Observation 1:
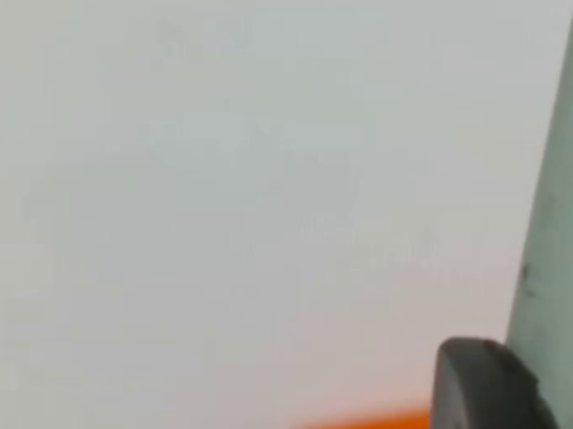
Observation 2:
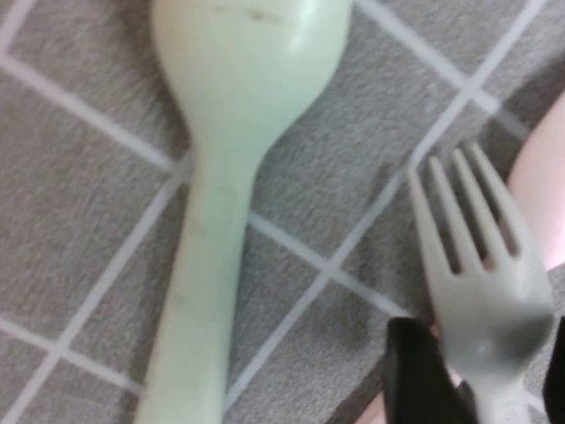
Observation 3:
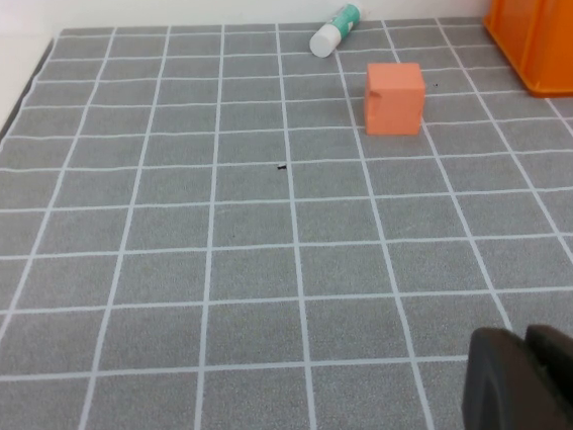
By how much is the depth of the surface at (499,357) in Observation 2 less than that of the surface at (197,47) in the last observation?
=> 14.8 inches
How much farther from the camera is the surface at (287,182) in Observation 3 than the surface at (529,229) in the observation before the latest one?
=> 9.2 inches
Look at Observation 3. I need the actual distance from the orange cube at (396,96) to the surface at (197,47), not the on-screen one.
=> about 7.6 inches
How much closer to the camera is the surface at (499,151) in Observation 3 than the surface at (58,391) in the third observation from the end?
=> 3.9 inches
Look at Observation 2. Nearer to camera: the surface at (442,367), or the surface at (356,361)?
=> the surface at (442,367)
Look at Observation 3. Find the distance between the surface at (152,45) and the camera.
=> about 19.4 inches
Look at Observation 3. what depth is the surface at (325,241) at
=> about 12.4 inches
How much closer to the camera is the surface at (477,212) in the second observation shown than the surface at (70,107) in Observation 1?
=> 12.8 inches
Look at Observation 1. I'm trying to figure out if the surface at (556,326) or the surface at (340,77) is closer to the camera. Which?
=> the surface at (556,326)
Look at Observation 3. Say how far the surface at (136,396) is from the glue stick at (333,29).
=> about 13.1 inches
